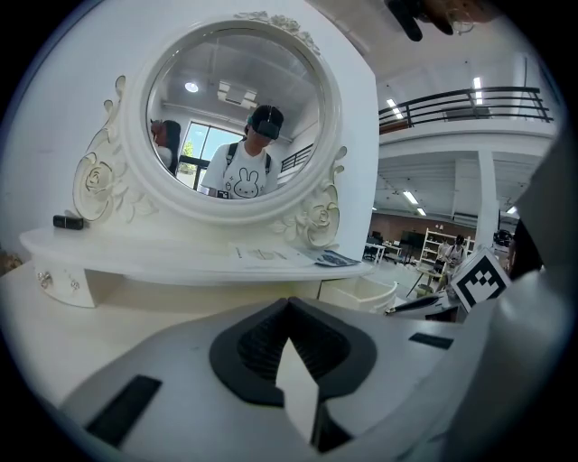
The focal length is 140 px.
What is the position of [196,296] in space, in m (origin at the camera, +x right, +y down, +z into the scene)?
(-0.173, 0.129, 0.213)

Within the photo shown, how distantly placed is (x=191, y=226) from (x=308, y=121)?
15.67 inches

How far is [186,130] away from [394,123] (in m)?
3.711

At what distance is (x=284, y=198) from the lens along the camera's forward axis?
29.0cm

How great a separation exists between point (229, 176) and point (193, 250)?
0.169 meters

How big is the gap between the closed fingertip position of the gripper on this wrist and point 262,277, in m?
0.088

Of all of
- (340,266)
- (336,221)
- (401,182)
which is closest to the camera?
(340,266)

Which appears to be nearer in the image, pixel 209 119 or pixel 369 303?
pixel 369 303

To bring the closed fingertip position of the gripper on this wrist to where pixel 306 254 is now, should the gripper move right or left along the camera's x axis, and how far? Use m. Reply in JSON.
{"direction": "right", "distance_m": 0.035}

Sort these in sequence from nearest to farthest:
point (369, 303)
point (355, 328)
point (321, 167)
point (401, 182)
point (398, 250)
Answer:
point (355, 328), point (369, 303), point (321, 167), point (401, 182), point (398, 250)

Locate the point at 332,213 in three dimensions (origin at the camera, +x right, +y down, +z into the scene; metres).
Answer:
(0.128, -0.044, 0.378)

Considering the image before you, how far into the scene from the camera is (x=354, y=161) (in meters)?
0.467

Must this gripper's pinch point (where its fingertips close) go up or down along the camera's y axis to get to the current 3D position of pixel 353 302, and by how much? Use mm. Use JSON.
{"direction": "down", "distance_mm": 63}

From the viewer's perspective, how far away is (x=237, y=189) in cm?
27.8

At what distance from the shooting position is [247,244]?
0.280m

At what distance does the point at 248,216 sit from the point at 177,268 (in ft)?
0.509

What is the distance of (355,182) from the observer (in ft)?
1.593

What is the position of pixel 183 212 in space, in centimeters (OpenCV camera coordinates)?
(-18.2, -2.8, 20.3)

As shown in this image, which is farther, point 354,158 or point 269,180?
point 354,158

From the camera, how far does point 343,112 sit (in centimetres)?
39.8

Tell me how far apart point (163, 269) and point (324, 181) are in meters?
0.369

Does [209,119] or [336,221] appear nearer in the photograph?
[209,119]

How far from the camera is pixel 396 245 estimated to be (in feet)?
18.918

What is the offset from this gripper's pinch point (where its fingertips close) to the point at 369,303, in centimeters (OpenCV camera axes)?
(11.9, 6.4, 6.8)

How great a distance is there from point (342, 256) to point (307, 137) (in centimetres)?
34.4

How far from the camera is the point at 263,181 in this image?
30.0cm

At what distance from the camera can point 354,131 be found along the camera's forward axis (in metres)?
0.447
